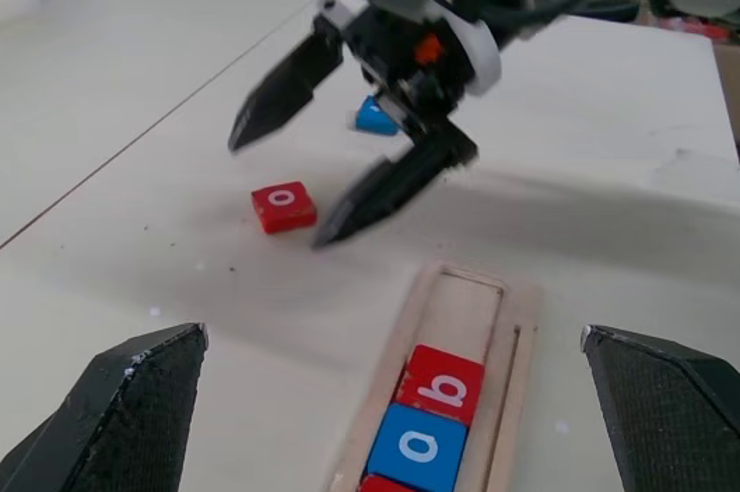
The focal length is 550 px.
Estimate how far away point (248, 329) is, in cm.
24.2
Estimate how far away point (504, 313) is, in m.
0.256
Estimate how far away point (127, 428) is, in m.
0.069
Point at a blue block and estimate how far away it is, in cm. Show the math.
Position in the image: (418, 447)
Edges: (376, 436), (460, 464)
Apparent size = √((460 - 376)² + (464 - 436)²) = 89 px
Physical size ≈ 3.2 cm
Depth = focal length · physical size / apparent size = 550 · 3.2 / 89 = 19.8 cm
